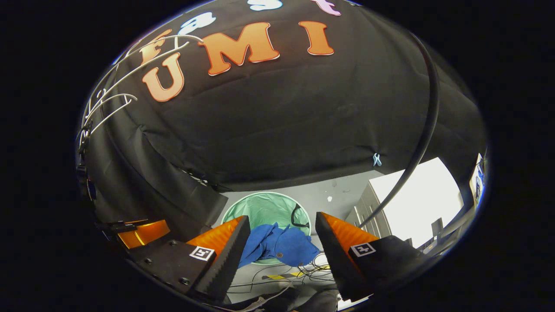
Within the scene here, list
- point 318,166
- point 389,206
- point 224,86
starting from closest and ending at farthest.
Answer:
point 389,206, point 224,86, point 318,166

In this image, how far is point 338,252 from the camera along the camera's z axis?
70mm

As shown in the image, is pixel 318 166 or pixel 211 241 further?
pixel 318 166

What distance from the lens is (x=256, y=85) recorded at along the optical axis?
587 millimetres

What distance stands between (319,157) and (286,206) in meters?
0.52

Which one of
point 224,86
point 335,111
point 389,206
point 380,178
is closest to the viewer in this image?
point 389,206

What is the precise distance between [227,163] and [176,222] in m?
0.70

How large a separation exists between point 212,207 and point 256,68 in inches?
48.66

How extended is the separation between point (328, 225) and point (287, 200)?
55.0 centimetres

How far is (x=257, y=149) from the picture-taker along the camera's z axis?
89.5cm

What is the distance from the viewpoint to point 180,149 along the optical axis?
777mm

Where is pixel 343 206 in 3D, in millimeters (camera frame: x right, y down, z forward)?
(527, 429, 990)

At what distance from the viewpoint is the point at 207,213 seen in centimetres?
103.1

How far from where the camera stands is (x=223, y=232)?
0.10 metres

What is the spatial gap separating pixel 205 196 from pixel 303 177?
86.2cm

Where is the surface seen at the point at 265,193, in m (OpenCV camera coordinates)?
(-0.068, 0.201, 0.695)

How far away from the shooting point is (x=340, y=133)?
86.5 cm

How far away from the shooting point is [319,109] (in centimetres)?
73.2

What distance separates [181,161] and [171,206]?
1.277ft

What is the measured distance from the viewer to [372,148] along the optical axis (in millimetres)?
983

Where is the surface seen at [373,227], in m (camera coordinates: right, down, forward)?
(0.368, 0.300, 0.389)

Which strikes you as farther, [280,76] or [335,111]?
[335,111]

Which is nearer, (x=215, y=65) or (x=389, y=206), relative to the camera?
(x=389, y=206)
